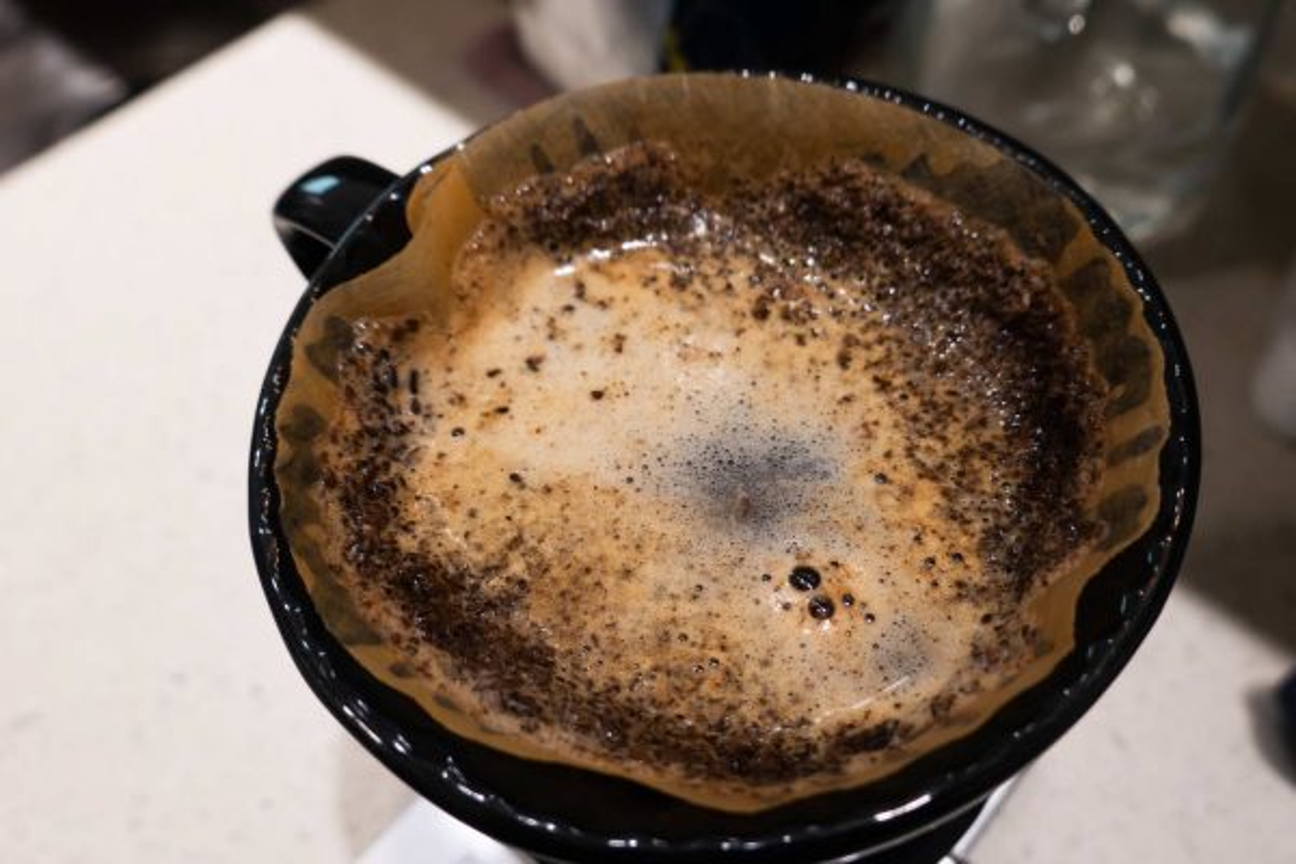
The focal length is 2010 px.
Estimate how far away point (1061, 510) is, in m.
0.23
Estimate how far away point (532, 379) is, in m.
0.26
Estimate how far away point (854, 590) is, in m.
0.24
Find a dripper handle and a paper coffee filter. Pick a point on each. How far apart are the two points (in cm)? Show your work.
Dripper handle: at (327, 208), depth ≈ 25.4 cm
Paper coffee filter: at (722, 158), depth ≈ 26.6 cm
Difference across the image ≈ 5.1 cm
Depth difference = 26.6 - 25.4 = 1.2 cm
Straight-line distance = √(difference across the image² + depth difference²) = √(5.1² + 1.2²) = 5.2 cm
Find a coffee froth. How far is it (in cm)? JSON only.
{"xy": [718, 471], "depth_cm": 24.9}
